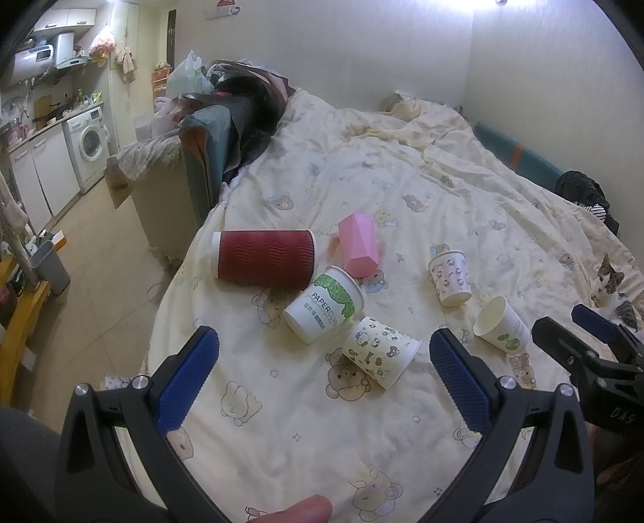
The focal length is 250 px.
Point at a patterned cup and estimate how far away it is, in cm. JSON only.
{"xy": [378, 349], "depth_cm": 24.1}
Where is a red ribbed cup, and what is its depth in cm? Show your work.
Pixel: (267, 258)
Edges: (211, 260), (314, 260)
Span in the image = 314 − 211 = 103 px
True span ≈ 12.6 cm
Distance = focal length × true span ÷ span in the image = 250 × 12.6 ÷ 103 = 30.6 cm
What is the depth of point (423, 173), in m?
0.777
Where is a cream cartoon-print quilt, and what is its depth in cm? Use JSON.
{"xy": [285, 422], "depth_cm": 21.2}
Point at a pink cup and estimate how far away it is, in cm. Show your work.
Pixel: (356, 227)
Edges: (355, 213), (363, 277)
Span in the image = √((363 − 355)² + (277 − 213)²) = 64 px
True span ≈ 10.8 cm
Distance = focal length × true span ÷ span in the image = 250 × 10.8 ÷ 64 = 42.2 cm
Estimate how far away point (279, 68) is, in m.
1.194
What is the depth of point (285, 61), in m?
1.172
